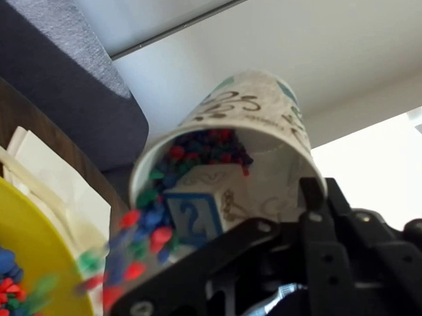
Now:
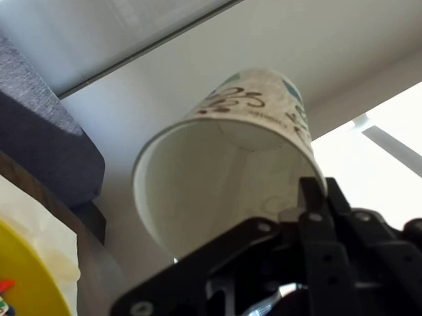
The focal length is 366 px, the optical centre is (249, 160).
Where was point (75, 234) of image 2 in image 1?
[109, 206]
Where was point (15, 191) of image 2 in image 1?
[54, 158]
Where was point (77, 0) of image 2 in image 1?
out of view
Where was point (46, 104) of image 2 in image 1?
[98, 64]
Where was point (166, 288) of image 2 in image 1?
on the gripper
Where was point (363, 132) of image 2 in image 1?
[416, 126]
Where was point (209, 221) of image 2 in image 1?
hidden
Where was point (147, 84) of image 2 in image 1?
[198, 53]
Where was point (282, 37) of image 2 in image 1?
[342, 16]
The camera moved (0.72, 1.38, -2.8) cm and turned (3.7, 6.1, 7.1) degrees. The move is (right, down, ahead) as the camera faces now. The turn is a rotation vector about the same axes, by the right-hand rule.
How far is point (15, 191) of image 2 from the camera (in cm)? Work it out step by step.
Match in image 1: (54, 158)
Lens distortion: small
With the camera's turn undone = (54, 158) rotated by (-3.7, -6.1, -7.1) degrees = (3, 211)
Disparity in y = 211 − 191 = 20 px
Pixels from centre = 211 − 160 = 51 px
Depth = (focal length × move down − pixels from centre × move ahead) / disparity = (366 × 1.38 − 51 × (-2.8)) / 20 = (505.08 − (-142.8)) / 20 = 647.88 / 20 = 32.4 cm
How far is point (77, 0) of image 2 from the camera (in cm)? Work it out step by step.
Match in image 1: out of view, so can't triangulate
Depth ≈ 138.4 cm
